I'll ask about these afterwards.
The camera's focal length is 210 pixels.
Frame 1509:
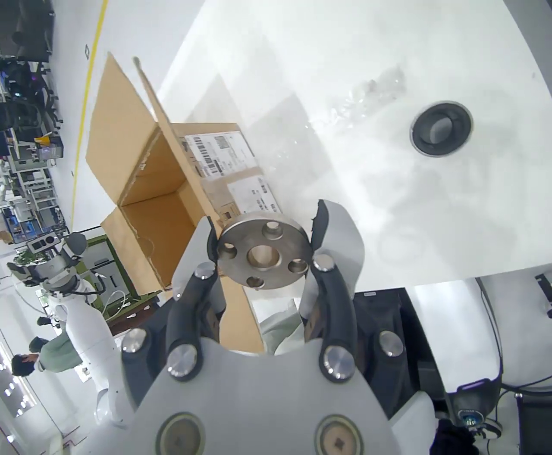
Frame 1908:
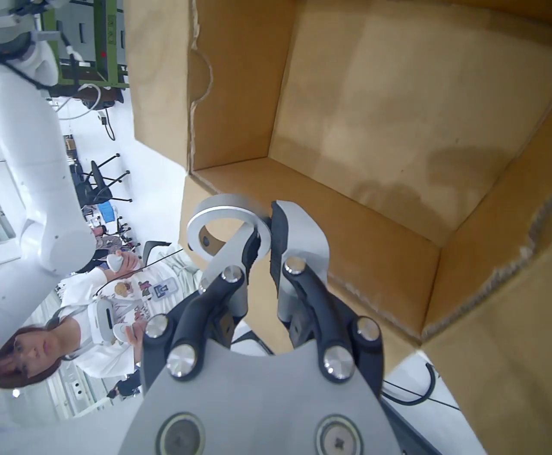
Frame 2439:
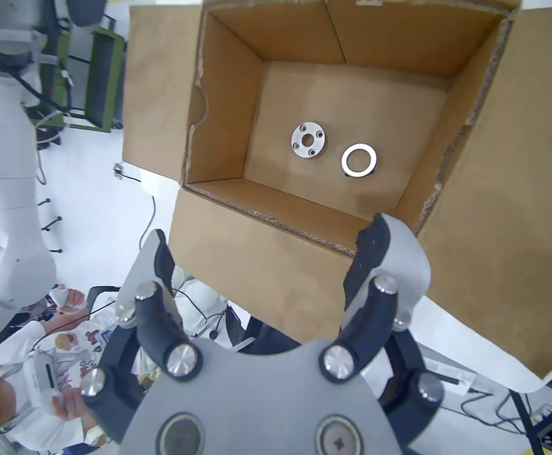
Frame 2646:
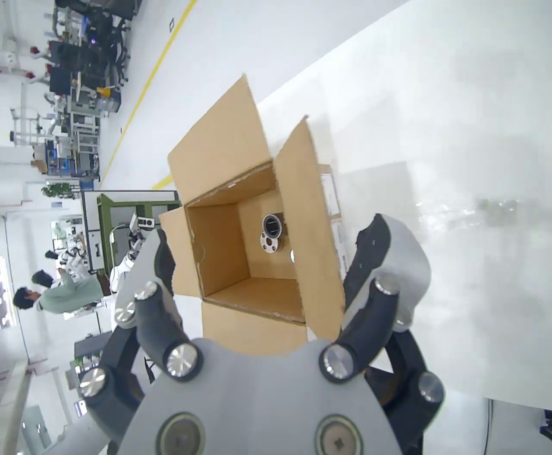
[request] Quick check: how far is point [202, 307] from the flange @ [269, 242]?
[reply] ~8.7 in
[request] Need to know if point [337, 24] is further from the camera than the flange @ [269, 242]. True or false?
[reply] true
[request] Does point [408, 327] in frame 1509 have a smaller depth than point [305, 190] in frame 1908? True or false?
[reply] false
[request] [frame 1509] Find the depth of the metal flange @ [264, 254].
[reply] ~4.5 in
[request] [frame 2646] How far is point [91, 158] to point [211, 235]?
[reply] ~253.0 in
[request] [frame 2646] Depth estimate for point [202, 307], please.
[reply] ~19.2 in
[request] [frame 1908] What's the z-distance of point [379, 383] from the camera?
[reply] ~2.2 in
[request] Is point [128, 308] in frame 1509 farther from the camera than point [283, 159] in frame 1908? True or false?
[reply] true
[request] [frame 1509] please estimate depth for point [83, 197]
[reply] ~140.3 in
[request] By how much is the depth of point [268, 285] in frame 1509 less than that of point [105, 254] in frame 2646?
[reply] 62.4 in
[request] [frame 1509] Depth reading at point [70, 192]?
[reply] ~158.8 in
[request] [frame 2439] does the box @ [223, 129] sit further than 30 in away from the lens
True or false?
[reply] false
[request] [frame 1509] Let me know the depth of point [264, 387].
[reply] ~2.0 in
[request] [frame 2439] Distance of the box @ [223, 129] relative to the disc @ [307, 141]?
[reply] ~5.7 in
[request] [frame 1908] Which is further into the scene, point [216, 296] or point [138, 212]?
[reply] point [138, 212]
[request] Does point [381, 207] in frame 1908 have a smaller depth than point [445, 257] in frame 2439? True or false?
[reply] false
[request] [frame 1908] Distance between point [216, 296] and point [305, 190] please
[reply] ~9.3 in
